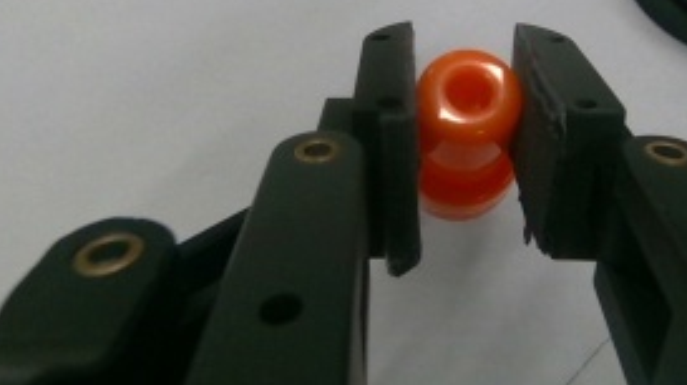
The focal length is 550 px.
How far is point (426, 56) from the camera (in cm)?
15.5
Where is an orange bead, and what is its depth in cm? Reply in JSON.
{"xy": [466, 84], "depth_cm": 10.6}
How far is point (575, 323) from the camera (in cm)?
12.3
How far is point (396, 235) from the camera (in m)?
0.088
